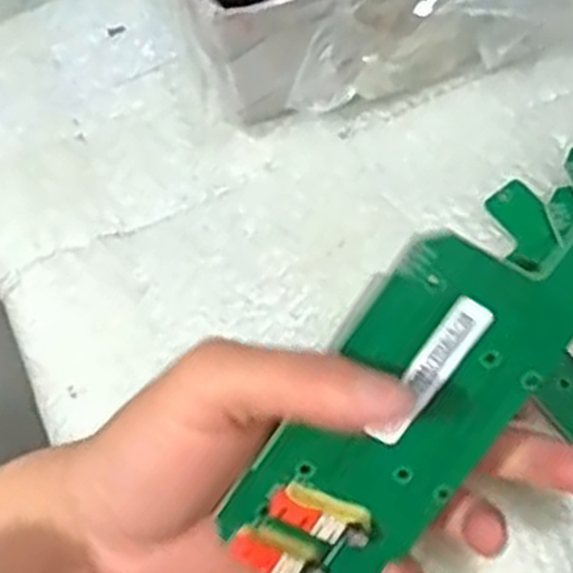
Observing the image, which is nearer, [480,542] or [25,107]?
[480,542]

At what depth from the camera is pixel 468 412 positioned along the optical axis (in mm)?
281

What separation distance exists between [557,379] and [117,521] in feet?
0.536

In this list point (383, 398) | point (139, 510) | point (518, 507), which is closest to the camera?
point (383, 398)

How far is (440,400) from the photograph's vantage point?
28.0 centimetres

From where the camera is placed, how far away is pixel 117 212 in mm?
396

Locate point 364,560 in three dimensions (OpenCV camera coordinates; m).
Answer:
(0.023, 0.081, 0.304)

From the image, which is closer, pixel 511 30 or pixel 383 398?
pixel 383 398

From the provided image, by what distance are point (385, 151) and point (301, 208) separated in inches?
1.65

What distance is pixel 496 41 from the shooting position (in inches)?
14.92

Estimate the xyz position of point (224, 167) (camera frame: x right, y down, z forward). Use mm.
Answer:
(-25, -48, 402)

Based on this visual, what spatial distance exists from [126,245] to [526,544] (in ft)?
0.599

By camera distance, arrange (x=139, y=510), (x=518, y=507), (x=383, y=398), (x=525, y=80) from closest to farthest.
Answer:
(x=383, y=398) < (x=139, y=510) < (x=518, y=507) < (x=525, y=80)

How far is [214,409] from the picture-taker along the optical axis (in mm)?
265

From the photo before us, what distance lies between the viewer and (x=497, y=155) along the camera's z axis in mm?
394

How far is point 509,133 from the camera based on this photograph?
399 mm

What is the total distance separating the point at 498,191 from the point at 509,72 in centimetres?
5.7

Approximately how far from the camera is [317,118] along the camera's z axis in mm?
405

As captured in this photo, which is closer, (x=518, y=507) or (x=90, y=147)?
(x=518, y=507)

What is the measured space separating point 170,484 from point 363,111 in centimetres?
18.9

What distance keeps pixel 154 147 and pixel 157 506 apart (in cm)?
17.2

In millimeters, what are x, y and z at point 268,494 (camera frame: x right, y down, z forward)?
(-5, 59, 293)

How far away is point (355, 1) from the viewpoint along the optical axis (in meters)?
0.343
